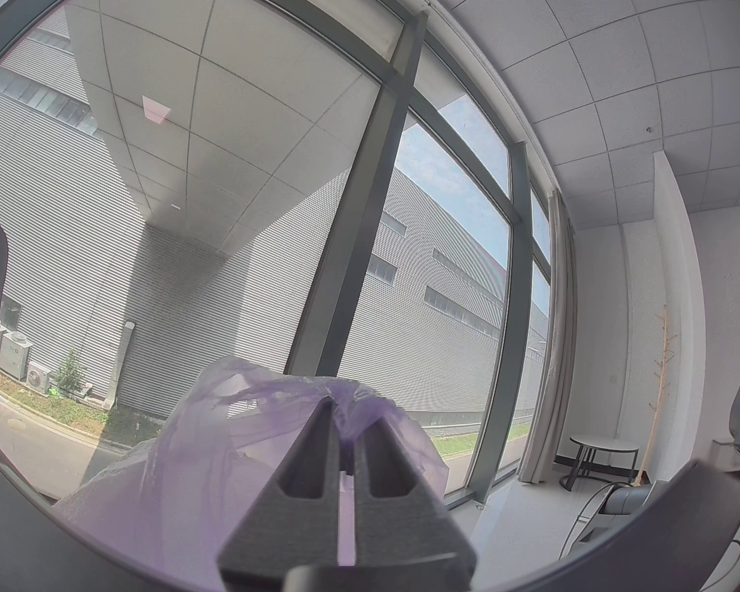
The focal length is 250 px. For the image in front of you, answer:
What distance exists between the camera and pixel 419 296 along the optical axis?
3.592 feet

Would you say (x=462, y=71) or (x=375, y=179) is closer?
(x=375, y=179)

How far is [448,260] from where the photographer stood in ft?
4.071

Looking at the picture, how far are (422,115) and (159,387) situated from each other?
5.118 feet

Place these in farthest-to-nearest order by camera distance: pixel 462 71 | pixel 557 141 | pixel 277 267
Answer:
pixel 557 141, pixel 462 71, pixel 277 267

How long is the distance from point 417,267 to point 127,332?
1.036m

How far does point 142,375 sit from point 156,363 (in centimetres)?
4.9

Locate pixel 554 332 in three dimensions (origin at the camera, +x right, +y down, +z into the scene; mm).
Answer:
(1710, 371, 2110)

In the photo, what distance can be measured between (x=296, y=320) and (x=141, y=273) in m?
0.457

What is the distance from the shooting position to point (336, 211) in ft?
2.710

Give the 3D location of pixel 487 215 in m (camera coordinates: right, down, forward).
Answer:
(0.785, -0.509, 1.557)

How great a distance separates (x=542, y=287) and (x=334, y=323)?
2499mm

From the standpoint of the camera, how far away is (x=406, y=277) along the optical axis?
3.404 feet

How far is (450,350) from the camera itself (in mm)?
1255

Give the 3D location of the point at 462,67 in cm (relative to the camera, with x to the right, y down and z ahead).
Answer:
(79.0, -175.4, 147.8)

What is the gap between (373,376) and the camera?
93.1 centimetres

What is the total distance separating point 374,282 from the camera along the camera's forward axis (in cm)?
92.7

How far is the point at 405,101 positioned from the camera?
876mm

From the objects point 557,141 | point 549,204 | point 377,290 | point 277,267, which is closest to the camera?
point 277,267

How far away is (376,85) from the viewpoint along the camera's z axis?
3.119 feet

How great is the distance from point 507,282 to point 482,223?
1.682 ft

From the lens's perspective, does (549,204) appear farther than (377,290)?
Yes

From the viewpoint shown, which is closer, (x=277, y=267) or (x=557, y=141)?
(x=277, y=267)
